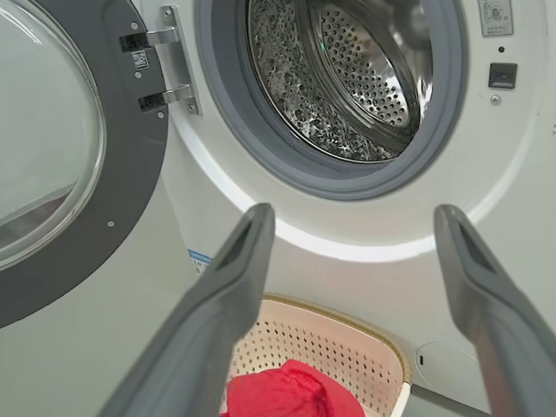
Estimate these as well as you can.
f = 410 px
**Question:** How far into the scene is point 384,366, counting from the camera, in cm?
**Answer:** 49.9

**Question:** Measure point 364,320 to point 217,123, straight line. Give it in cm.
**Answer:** 31.8

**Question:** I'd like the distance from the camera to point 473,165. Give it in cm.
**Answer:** 36.1

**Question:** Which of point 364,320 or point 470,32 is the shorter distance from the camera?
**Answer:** point 470,32

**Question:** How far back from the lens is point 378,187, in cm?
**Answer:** 43.4

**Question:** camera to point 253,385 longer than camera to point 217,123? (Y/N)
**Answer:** N

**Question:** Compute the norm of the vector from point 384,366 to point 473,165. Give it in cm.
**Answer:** 27.4

